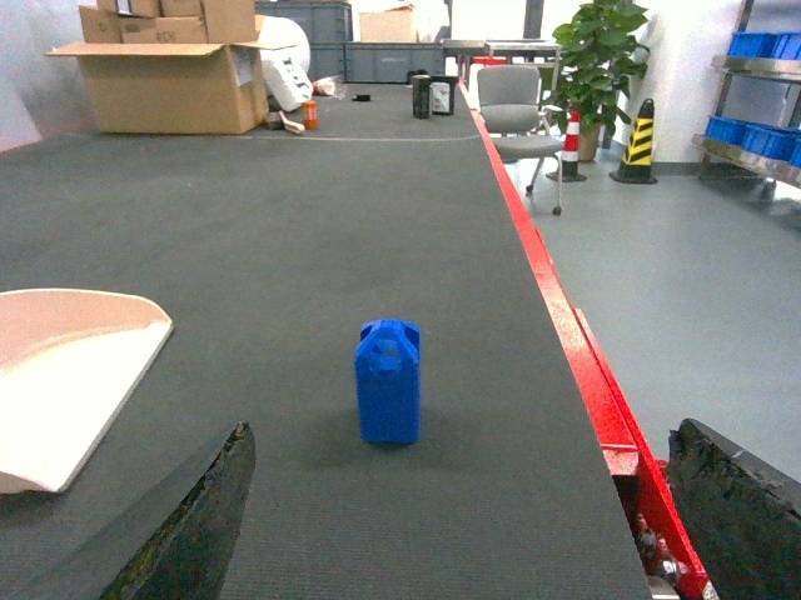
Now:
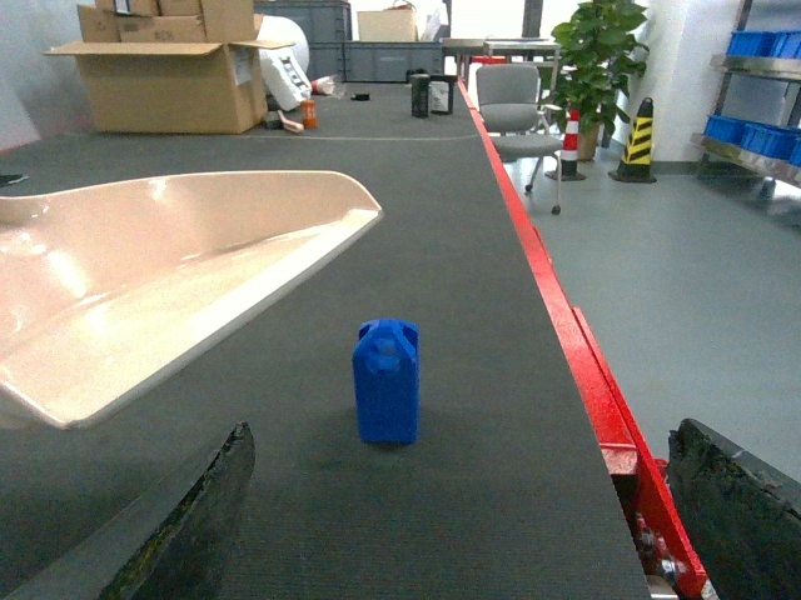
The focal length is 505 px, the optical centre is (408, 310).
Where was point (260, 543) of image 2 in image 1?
[262, 543]
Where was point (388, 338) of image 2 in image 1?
[390, 338]
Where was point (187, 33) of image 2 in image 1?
[188, 33]
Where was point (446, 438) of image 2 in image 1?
[447, 438]
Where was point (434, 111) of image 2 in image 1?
[436, 112]
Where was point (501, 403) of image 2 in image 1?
[502, 403]
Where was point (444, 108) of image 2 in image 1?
[445, 108]
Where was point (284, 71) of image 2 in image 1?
[285, 72]
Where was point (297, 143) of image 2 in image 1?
[299, 143]
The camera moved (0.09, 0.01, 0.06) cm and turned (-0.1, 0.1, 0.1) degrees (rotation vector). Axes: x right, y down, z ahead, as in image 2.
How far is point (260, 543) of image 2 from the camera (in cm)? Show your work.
Same point in image 1: (262, 543)
Lens distortion: small
Without the rotation = (262, 543) rotated by (0.1, -0.1, -0.1) degrees = (262, 542)
Disparity in x = 262 - 260 = 2 px, too small to triangulate
Estimated depth: about 32.4 cm
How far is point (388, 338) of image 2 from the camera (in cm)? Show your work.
Same point in image 1: (390, 338)
Lens distortion: small
Without the rotation = (390, 338) rotated by (0.1, -0.1, -0.1) degrees = (389, 337)
Disparity in x = 389 - 388 = 1 px, too small to triangulate
Estimated depth: about 35.7 cm
